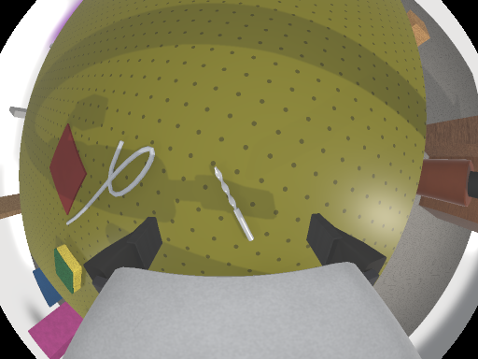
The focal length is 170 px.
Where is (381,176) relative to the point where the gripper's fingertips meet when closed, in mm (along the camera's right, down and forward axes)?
(148, -38, 19)

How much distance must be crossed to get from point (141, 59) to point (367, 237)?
1.024 feet

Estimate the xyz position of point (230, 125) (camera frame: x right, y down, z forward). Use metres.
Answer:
(-0.007, -0.044, 0.133)

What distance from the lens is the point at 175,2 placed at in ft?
0.401

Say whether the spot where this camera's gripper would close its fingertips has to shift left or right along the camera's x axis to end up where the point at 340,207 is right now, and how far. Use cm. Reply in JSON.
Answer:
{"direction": "right", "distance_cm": 9.5}

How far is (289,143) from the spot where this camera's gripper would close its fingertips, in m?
0.082

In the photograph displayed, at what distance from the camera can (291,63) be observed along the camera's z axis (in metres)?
0.124

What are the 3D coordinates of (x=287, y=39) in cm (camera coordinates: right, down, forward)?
(4.8, -13.9, 12.1)

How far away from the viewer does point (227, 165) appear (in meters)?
0.137

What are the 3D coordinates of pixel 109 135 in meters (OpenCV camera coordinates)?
(-0.143, -0.049, 0.143)

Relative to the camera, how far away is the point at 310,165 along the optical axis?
132 mm

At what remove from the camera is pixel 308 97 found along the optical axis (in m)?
0.126

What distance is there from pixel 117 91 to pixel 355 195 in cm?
27.3

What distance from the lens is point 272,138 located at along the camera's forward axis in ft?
0.433

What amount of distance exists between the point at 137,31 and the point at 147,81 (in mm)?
100

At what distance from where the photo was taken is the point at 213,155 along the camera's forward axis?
13.7cm

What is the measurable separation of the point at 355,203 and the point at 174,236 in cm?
17.5

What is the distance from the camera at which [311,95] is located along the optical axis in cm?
12.6

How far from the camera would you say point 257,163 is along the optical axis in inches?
5.30

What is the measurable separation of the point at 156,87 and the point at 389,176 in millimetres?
254

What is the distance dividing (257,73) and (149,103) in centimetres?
10.5
